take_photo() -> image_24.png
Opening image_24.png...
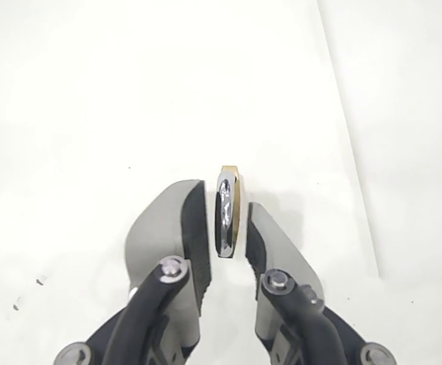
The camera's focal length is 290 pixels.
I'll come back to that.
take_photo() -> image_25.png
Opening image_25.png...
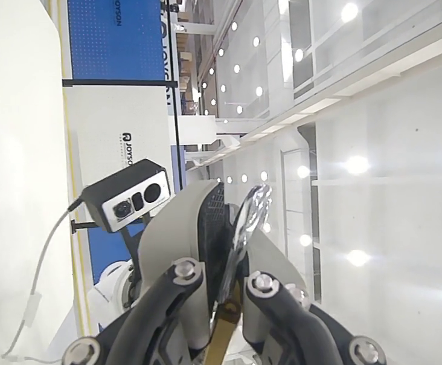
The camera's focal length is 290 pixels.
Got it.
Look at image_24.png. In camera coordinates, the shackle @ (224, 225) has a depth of 0.095 m.
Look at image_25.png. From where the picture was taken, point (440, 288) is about 6.064 m away.
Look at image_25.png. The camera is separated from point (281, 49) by 9.018 m.
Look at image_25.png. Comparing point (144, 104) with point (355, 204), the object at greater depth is point (355, 204).
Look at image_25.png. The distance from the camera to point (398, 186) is 6.955 m.
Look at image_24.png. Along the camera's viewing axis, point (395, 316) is 0.158 m out.
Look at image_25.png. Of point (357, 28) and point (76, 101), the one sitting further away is point (357, 28).
